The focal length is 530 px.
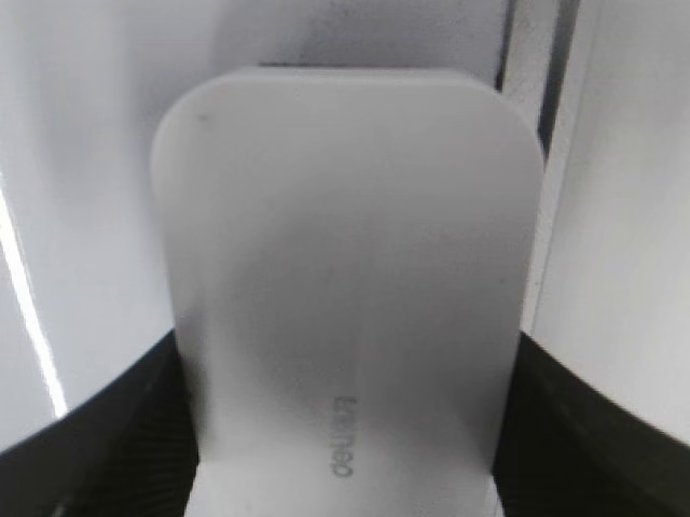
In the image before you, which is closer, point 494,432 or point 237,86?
point 237,86

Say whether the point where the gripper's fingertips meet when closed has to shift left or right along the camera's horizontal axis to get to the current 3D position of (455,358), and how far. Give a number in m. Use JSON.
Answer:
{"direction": "right", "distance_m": 0.021}

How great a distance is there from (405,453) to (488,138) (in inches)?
2.51

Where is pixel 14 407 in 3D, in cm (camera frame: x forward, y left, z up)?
(16.3, 10.2, -5.2)

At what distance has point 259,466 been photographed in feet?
0.349

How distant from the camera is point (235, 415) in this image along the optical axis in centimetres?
10.1

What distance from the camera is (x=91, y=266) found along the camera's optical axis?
0.145m

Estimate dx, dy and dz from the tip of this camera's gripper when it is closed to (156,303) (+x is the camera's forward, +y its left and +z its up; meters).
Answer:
(0.030, 0.053, 0.007)

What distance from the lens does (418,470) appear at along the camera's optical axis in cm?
10.7

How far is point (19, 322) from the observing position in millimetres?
151

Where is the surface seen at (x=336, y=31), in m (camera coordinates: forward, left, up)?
(0.121, 0.002, 0.047)

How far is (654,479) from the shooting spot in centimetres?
6.3

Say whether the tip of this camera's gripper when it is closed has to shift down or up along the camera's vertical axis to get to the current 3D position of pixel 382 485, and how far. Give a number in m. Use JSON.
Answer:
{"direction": "down", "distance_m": 0.025}

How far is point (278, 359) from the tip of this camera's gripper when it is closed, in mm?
27

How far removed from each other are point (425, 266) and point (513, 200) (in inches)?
0.71

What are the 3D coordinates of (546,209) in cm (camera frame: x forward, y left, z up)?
(14.1, -5.3, 0.8)

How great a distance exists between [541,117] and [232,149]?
0.083 m

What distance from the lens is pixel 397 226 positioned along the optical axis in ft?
0.287

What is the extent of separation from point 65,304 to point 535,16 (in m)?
0.143

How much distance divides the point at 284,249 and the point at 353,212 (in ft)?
0.044

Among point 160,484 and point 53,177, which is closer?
point 160,484

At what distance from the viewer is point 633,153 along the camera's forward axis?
0.135m

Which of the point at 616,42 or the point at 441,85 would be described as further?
the point at 616,42

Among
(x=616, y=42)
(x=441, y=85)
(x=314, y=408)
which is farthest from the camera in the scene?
(x=616, y=42)

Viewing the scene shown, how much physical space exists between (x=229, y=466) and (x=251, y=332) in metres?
0.031

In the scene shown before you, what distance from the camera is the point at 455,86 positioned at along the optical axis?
3.11 inches

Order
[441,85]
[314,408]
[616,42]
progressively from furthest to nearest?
[616,42] > [314,408] > [441,85]
